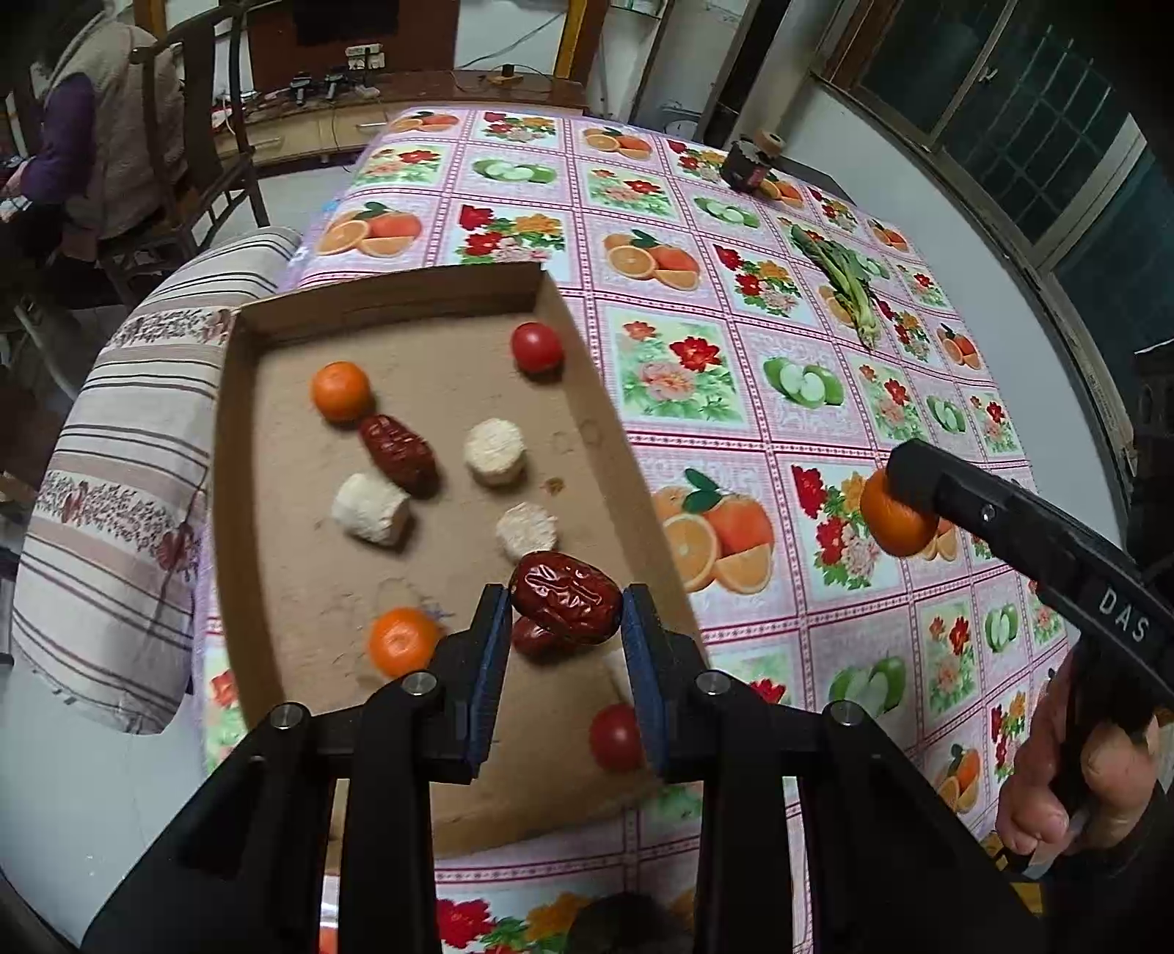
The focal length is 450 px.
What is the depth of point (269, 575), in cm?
19.3
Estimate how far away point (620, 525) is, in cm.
24.9
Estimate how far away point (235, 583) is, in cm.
16.7
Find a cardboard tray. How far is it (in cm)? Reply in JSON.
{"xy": [303, 591], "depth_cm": 19.4}
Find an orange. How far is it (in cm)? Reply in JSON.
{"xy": [902, 531], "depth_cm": 12.0}
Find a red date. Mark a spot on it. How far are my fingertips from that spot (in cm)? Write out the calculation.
Where the fingertips would meet: pixel (564, 599), depth ≈ 13.1 cm
Red date: pixel (556, 591), depth ≈ 11.6 cm
Ahead = object depth - fingertip depth = 11.6 - 13.1 = -1.5 cm
Right of the fingertips ≈ -0.2 cm
Down from the fingertips ≈ -0.6 cm
Total distance = √(ahead² + right² + down²) = √((-1.5)² + (-0.2)² + (-0.6)²) = 1.6 cm
